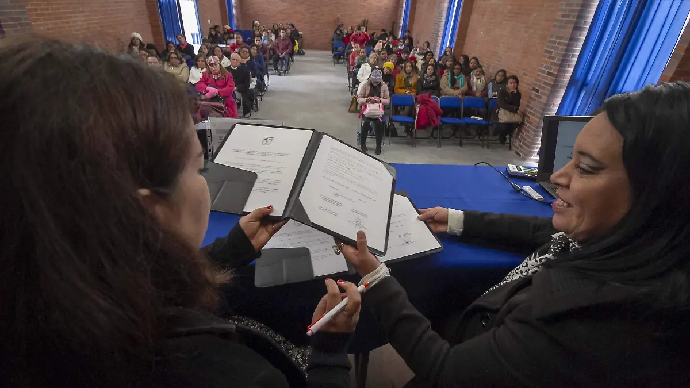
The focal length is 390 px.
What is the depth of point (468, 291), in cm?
112.3
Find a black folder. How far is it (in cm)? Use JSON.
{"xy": [297, 185], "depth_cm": 84.5}
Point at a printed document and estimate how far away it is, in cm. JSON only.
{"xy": [348, 192], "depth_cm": 87.6}
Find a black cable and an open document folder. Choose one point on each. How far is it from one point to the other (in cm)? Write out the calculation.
Black cable: at (516, 185), depth ≈ 143.9 cm
Open document folder: at (313, 180), depth ≈ 85.3 cm
Offset across the image ≈ 70.5 cm
Depth offset = 143.9 − 85.3 = 58.6 cm
Distance = √(offset across the image² + depth offset²) = √(70.5² + 58.6²) = 91.7 cm
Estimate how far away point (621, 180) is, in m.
0.699
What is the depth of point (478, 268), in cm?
107.7
